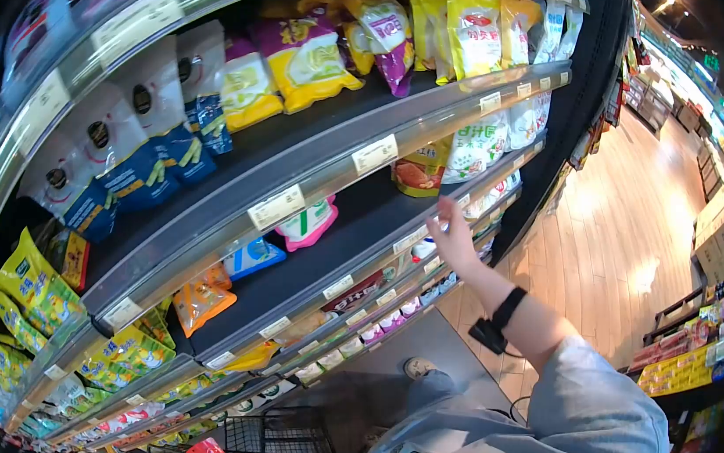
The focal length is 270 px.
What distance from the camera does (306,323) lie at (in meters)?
0.692

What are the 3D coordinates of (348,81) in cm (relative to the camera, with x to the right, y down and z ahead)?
(-2.0, -23.4, 39.0)

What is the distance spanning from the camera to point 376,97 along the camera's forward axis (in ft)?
1.445

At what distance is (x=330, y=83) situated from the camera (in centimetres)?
38.1

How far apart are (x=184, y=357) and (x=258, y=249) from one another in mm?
299

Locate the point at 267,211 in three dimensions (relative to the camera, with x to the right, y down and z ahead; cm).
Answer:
(-11.0, -1.8, 30.0)

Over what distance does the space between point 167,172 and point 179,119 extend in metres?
0.089

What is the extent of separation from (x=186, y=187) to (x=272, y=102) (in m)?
0.190

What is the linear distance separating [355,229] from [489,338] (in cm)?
36.5

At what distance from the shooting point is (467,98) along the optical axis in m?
0.382

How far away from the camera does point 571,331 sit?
0.261m

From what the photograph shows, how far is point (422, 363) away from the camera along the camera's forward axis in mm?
1273

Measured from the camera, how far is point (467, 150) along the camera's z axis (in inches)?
21.71

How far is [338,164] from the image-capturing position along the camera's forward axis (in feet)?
1.059

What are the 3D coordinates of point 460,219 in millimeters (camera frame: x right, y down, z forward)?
(165, -14, 431)

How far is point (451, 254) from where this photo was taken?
0.410 m
